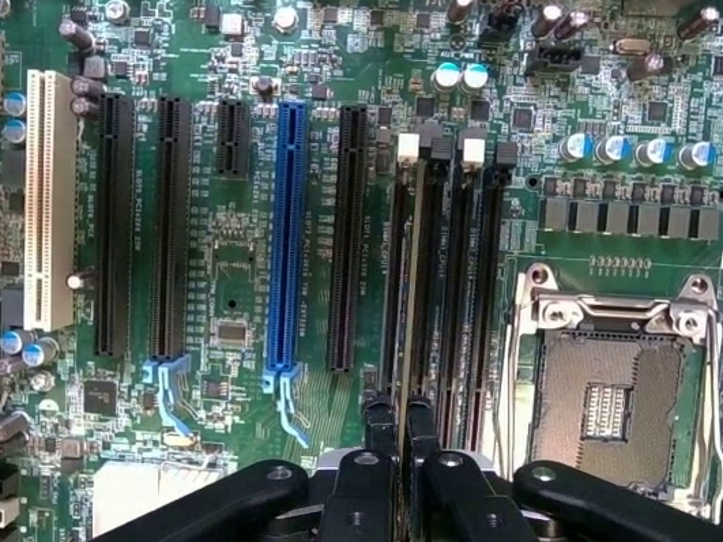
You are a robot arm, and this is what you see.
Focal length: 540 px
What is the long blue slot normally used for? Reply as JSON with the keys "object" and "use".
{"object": "long blue slot", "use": "plugging an expansion card, such as a graphics card, into the motherboard"}

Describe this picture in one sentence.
A black gripper holds a thin stick-like module edge-on over the memory slots of a green computer motherboard, which also has an empty processor socket and several expansion slots.

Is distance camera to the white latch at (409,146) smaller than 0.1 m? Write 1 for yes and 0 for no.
0

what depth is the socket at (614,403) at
Maybe 0.190 m.

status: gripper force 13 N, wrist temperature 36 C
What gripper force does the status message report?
13 N

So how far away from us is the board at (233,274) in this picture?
The depth is 0.189 m.

